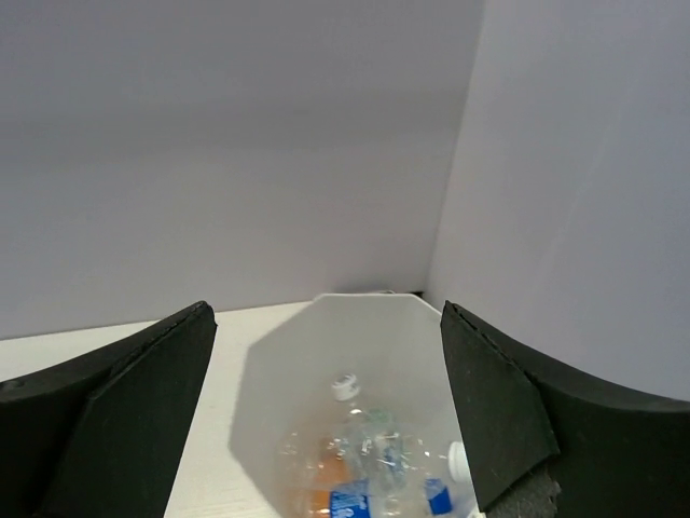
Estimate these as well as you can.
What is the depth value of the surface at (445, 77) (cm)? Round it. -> 53
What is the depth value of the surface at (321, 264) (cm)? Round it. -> 71
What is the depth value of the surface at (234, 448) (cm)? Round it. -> 30
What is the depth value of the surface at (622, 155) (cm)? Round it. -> 32
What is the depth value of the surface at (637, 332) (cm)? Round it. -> 32
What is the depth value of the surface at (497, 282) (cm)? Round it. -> 53
